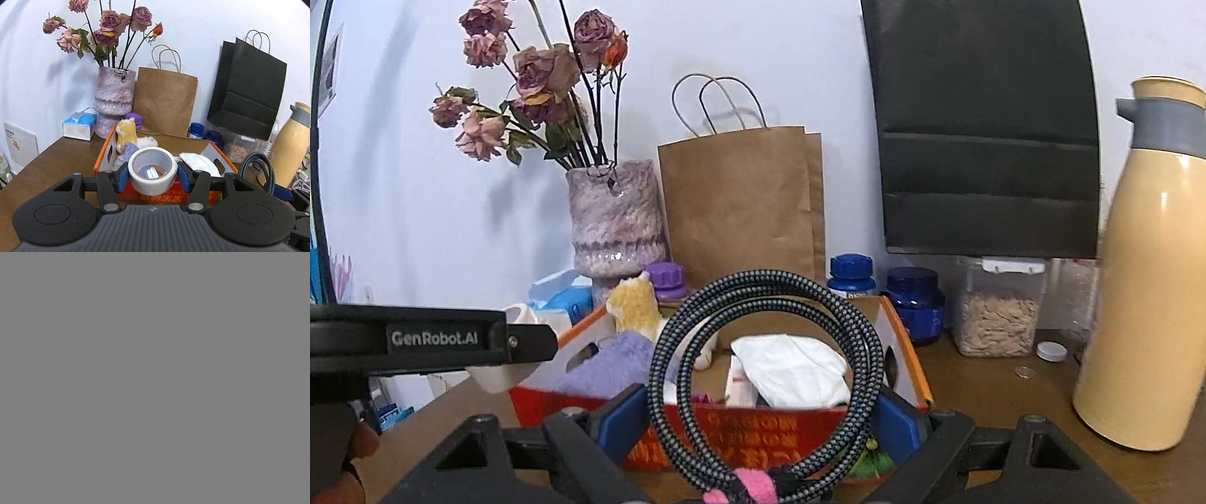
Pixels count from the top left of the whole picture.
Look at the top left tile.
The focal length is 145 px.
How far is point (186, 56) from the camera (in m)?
0.47
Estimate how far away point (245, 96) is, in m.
0.40
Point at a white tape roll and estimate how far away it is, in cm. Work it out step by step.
Position in the image: (153, 187)
Endpoints: (129, 175), (177, 167)
Apparent size = sqrt((177 - 129)^2 + (175 - 167)^2) = 49 px
True size ≈ 4.5 cm
Depth = focal length * true size / apparent size = 145 * 4.5 / 49 = 13.3 cm
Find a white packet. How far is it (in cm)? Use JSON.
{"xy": [199, 163], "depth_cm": 32.0}
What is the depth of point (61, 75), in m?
0.51
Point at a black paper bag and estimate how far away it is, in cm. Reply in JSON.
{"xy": [248, 87], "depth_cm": 39.5}
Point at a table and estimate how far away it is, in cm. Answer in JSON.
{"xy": [58, 160], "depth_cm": 30.9}
